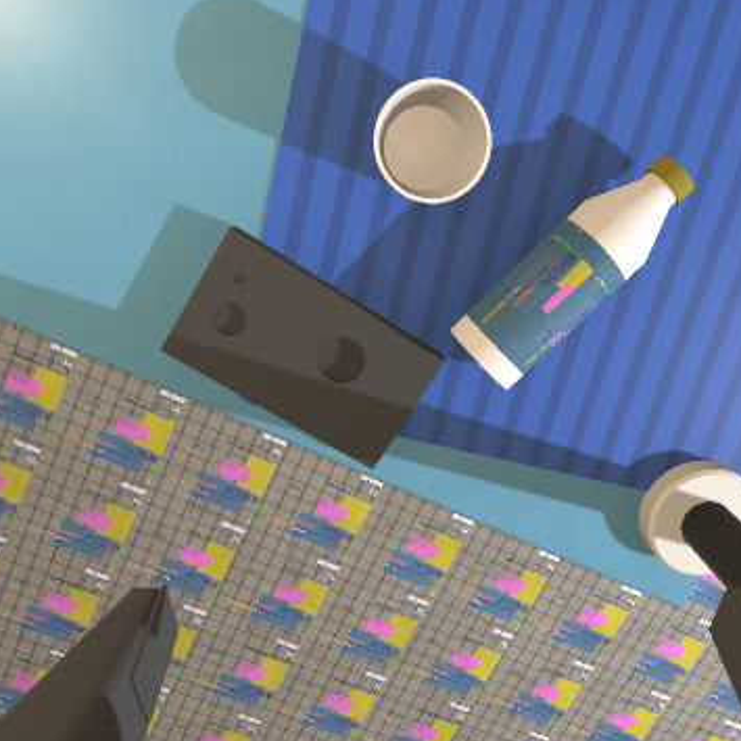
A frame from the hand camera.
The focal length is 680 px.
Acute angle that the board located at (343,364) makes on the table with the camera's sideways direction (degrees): 32
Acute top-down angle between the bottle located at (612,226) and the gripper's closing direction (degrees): 45
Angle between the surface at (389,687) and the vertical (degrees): 90
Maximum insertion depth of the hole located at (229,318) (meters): 0.006
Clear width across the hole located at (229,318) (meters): 0.023
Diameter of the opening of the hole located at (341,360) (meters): 0.033
